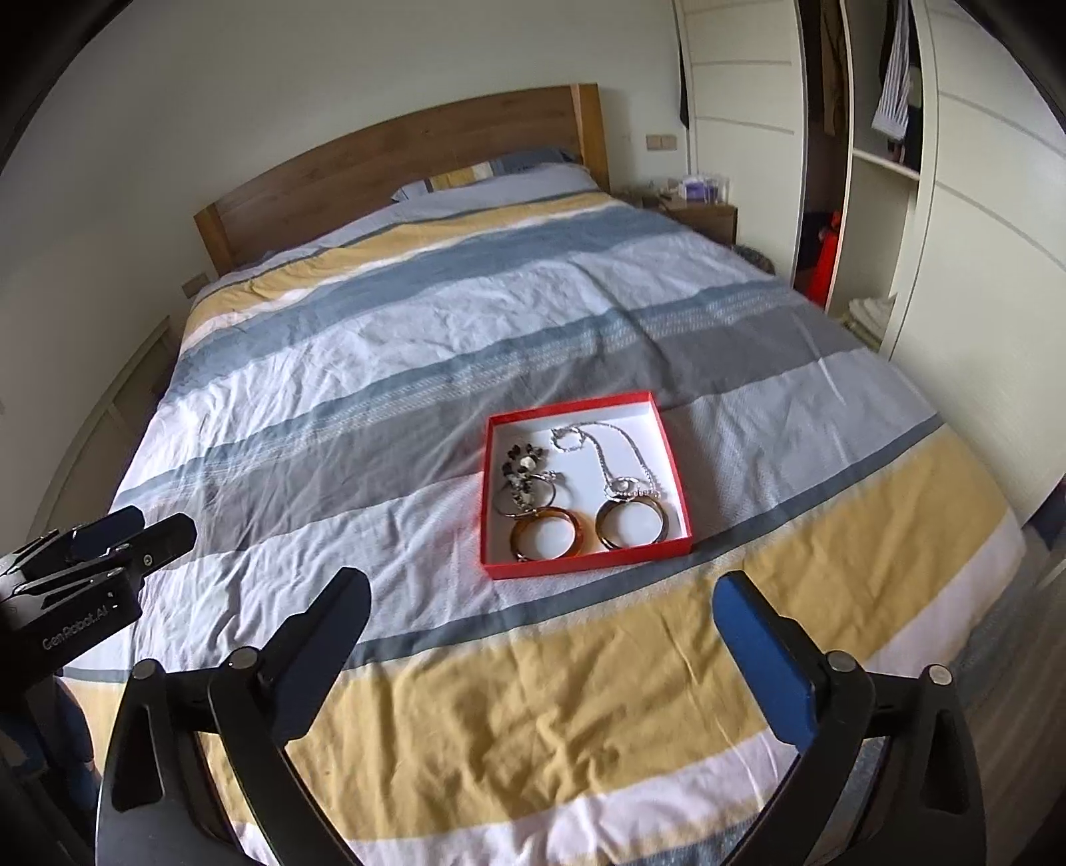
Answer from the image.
For a 9 centimeters opening, is the red box at pixel [634, 404] narrow enough?
No.
Depth-wise, the wooden headboard at pixel [350, 176] or the red box at pixel [634, 404]: which comes first?
red box
